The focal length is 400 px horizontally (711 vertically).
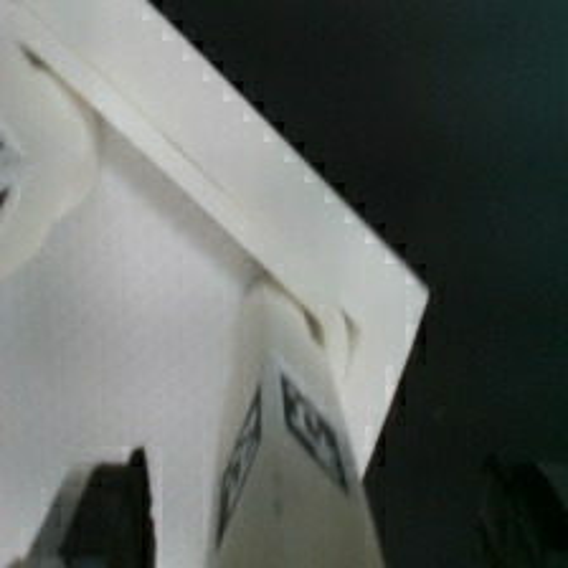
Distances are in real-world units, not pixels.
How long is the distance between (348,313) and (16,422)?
154 mm

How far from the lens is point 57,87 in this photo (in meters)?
0.141

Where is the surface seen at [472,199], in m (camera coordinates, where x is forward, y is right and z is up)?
(0.189, 0.087, 0.021)

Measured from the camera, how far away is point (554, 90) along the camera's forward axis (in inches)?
7.30

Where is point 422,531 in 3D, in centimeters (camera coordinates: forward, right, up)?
(21.3, 7.1, -7.5)

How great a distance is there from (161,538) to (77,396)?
0.056m

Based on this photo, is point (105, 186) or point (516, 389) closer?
point (105, 186)

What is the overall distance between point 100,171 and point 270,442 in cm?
12.0

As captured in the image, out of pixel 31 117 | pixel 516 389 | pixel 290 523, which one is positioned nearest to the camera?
pixel 290 523

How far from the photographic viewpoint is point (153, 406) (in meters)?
0.189

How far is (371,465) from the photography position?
205mm

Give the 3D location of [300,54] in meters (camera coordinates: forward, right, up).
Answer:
(0.173, 0.005, 0.055)

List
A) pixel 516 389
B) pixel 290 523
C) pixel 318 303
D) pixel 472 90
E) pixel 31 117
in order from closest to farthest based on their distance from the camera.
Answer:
1. pixel 290 523
2. pixel 31 117
3. pixel 318 303
4. pixel 472 90
5. pixel 516 389

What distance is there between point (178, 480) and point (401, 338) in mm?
112

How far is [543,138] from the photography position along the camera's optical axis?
0.617 feet

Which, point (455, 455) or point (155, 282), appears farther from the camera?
point (455, 455)

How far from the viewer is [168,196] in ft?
0.575

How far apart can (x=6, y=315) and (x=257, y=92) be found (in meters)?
0.123

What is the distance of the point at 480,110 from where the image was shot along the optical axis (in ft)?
0.603

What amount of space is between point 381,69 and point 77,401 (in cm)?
16.2

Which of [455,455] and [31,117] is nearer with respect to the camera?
[31,117]

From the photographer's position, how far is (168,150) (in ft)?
0.483

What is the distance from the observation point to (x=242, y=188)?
0.152 m
